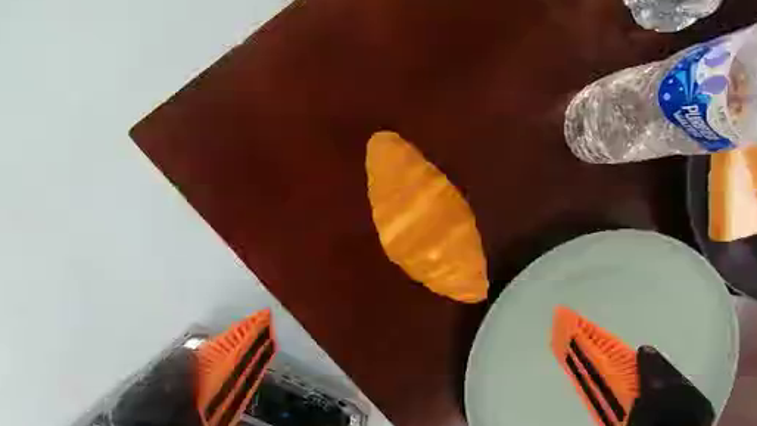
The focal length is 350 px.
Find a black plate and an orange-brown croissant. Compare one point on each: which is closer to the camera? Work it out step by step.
Black plate: pixel (751, 267), depth ≈ 32.2 cm
Orange-brown croissant: pixel (426, 218), depth ≈ 23.6 cm
Compare the depths: 23.6 < 32.2
Closer to the camera: orange-brown croissant
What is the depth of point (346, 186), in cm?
27.1
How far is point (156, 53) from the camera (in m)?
0.890
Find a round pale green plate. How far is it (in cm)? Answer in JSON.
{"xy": [664, 305], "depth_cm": 31.5}
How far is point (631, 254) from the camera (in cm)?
29.6
